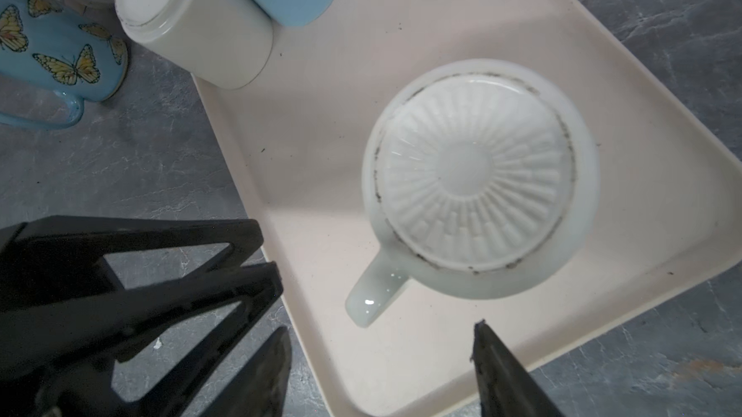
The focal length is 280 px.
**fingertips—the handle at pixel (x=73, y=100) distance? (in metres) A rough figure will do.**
0.43 metres

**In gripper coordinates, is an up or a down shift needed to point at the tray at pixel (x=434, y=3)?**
Up

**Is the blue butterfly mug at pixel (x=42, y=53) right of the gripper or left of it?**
Left

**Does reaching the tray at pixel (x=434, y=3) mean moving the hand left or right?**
Right

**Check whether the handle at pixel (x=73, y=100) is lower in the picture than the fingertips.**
No

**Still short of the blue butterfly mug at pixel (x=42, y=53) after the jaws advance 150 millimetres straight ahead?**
Yes

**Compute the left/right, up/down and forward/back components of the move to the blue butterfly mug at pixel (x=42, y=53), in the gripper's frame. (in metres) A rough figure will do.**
Left by 0.33 metres, up by 0.07 metres, forward by 0.23 metres

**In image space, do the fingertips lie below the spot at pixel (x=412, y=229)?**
Yes

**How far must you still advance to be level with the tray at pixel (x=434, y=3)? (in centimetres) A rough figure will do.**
19 centimetres

